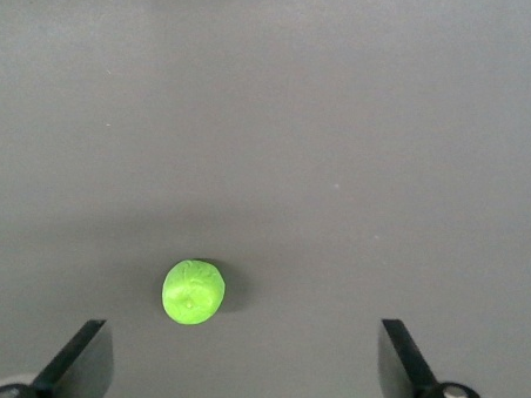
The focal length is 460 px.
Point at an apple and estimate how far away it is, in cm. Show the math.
Pixel: (193, 294)
Endpoints: (193, 260), (193, 324)
Span in pixels = 324 - 260 = 64 px
True span ≈ 7.8 cm
Depth = focal length · true span / span in pixels = 460 · 7.8 / 64 = 56.1 cm
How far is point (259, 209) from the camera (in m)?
0.58
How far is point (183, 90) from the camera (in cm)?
54.4
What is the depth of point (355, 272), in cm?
59.7
